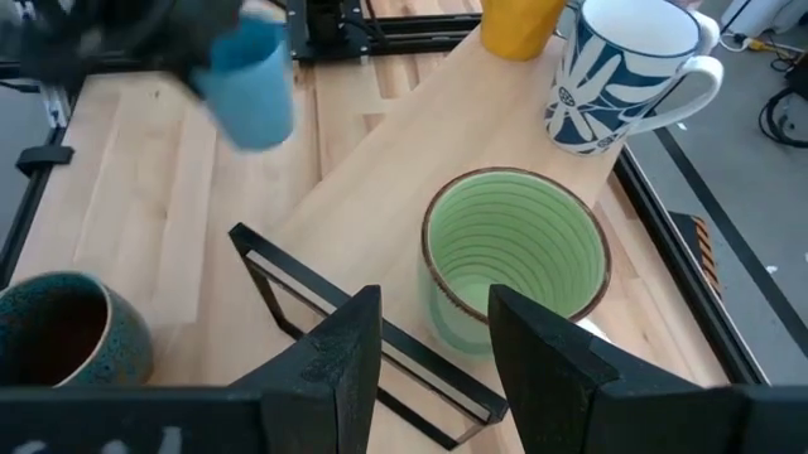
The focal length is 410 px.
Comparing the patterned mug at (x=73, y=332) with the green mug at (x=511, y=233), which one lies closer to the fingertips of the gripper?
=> the green mug
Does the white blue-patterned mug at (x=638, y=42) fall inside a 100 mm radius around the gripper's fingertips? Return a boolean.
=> false
